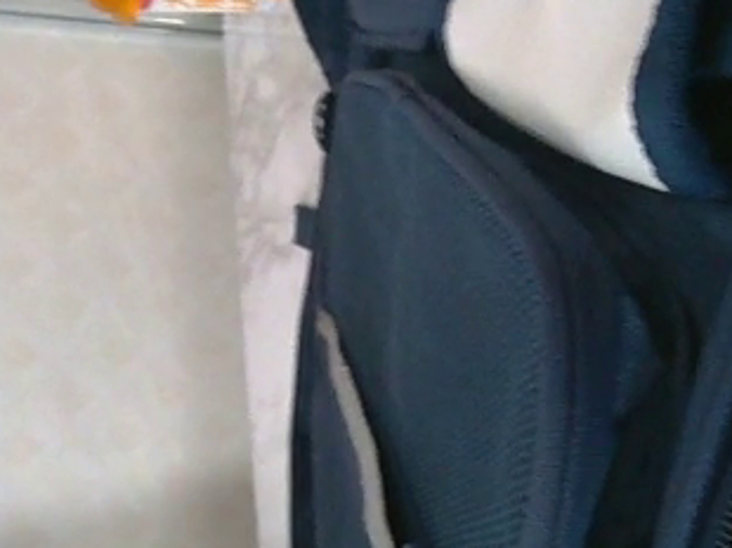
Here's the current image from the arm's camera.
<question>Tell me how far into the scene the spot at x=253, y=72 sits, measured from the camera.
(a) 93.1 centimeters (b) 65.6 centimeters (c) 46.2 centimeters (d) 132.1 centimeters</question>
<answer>(b)</answer>
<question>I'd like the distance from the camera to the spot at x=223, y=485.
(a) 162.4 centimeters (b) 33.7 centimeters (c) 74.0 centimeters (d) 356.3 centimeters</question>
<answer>(c)</answer>
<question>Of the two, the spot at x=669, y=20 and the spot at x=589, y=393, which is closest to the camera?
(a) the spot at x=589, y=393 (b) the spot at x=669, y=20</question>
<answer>(b)</answer>
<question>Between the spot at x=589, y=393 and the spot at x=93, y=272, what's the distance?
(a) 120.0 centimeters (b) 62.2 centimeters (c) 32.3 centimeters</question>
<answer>(b)</answer>
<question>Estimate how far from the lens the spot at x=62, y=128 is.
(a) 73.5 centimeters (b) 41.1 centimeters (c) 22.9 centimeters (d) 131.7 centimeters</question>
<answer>(a)</answer>
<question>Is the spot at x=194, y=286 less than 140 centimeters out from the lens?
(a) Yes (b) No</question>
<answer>(a)</answer>
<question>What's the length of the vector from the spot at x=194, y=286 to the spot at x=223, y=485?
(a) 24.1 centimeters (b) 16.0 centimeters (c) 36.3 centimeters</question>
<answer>(b)</answer>
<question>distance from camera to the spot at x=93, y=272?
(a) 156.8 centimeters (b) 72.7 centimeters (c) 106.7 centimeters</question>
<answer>(b)</answer>
